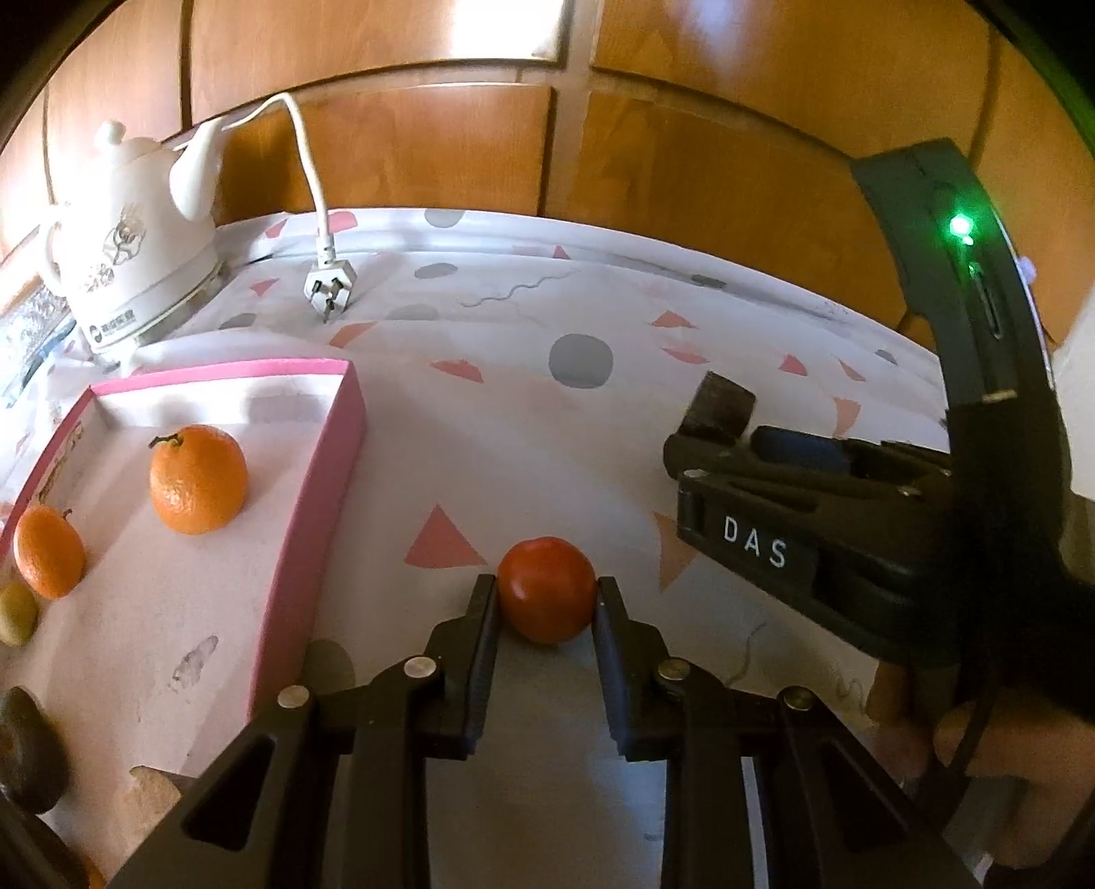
When the pink-rimmed box and the patterned tablecloth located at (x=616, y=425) are compared by distance to the camera, the closer is the pink-rimmed box.
Measured across, the red tomato-like fruit comes to 2.6 centimetres.
From where the picture was taken, the red tomato-like fruit is about 10.7 centimetres away.
